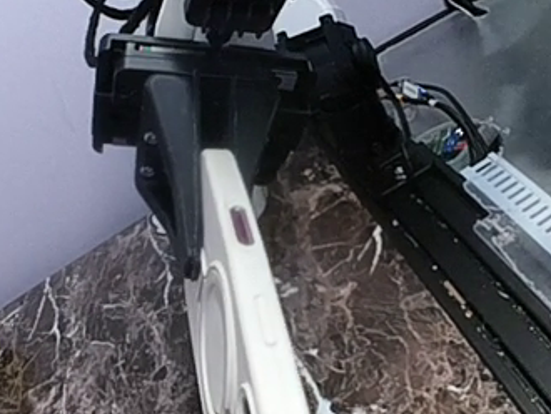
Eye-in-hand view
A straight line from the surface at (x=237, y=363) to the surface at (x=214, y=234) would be 0.05 m long.
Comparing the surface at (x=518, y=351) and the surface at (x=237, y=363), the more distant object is the surface at (x=518, y=351).
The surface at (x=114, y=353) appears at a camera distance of 0.56 m.
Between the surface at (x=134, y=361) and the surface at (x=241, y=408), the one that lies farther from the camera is the surface at (x=134, y=361).
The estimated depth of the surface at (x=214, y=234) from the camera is 0.19 m.
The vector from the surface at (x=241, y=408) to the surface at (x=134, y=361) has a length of 0.42 m.
